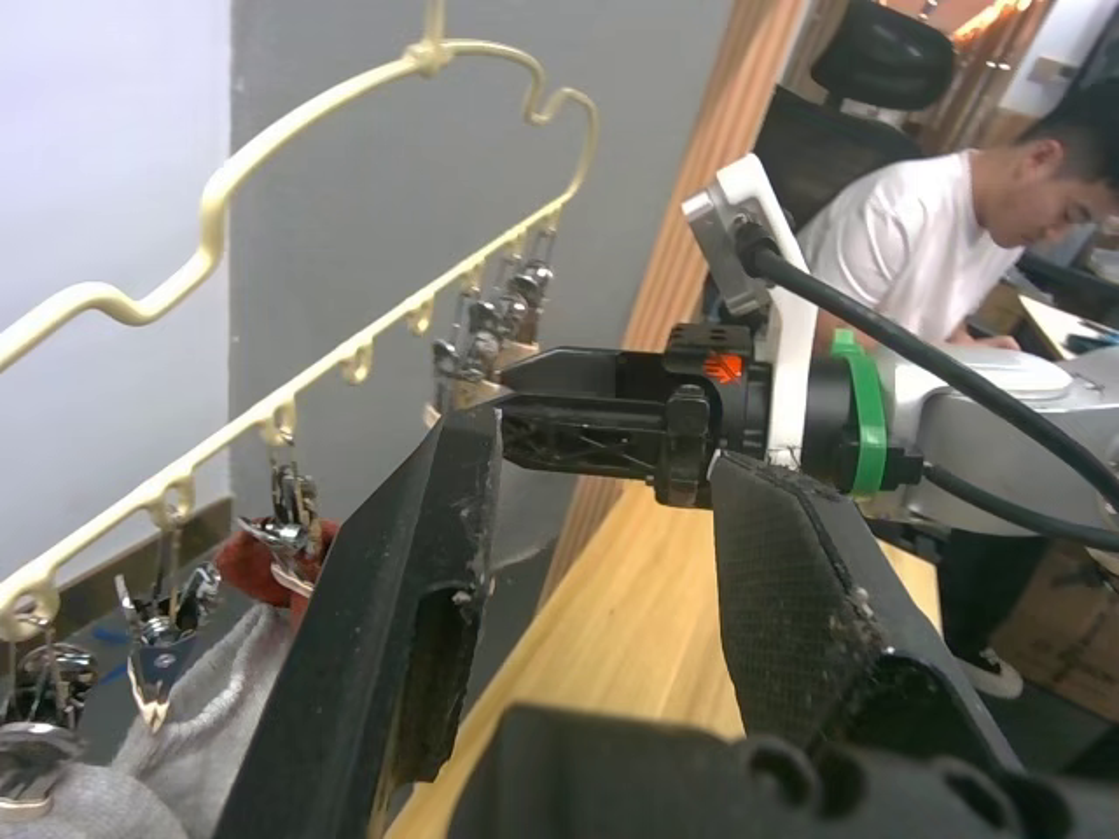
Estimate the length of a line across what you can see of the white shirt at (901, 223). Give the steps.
Real size ~ 25.7 cm
Edges: (859, 181), (980, 302)
Size in the image = sqrt((980 - 859)**2 + (302 - 181)**2) = 171 px
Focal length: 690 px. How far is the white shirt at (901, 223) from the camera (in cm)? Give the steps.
Distance = focal length * real size / size in the image = 690 * 25.7 / 171 = 103.7 cm
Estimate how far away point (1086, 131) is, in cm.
85.2
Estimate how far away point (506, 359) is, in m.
0.224
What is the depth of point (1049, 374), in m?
0.212
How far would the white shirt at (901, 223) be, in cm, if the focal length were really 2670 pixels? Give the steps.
Distance = focal length * real size / size in the image = 2670 * 25.7 / 171 = 401.3 cm
